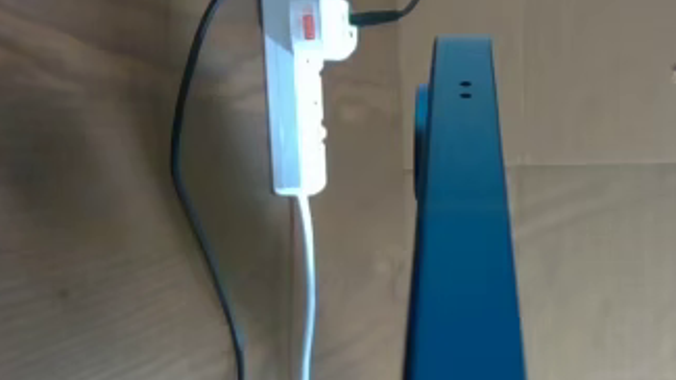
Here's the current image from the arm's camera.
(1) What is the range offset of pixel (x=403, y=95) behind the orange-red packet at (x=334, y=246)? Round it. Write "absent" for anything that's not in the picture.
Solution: absent
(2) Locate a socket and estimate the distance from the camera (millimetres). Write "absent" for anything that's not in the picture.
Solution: (x=295, y=63), 519 mm
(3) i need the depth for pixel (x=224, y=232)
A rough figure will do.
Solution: 466 mm.
